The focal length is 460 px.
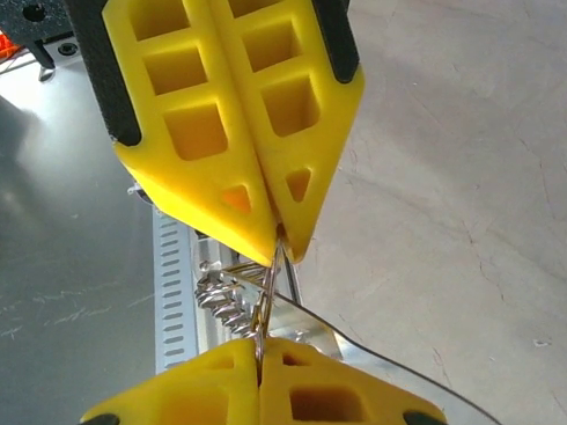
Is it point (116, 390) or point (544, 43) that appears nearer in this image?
point (116, 390)

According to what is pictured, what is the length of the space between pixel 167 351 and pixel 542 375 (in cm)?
29.2

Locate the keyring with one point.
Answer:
[266, 292]

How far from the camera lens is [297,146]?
8.6 centimetres

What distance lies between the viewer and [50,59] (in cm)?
13.0

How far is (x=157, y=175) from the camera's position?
0.270 ft

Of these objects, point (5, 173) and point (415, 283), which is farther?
point (5, 173)

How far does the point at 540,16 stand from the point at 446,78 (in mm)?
125

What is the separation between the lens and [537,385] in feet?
1.088

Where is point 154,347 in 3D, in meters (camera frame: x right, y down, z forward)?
(-0.116, 0.121, 0.404)

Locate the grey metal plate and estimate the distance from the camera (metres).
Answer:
(60,354), 0.420 metres

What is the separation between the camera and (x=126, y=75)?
3.15 inches

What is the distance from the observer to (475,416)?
1.084ft

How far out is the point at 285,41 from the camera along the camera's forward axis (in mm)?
88

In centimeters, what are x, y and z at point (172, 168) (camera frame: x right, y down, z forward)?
(-2.0, -0.8, 8.2)

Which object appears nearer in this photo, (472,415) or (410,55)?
(472,415)

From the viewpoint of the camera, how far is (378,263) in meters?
0.399

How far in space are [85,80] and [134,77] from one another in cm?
62.1

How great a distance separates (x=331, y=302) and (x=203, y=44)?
0.331 meters
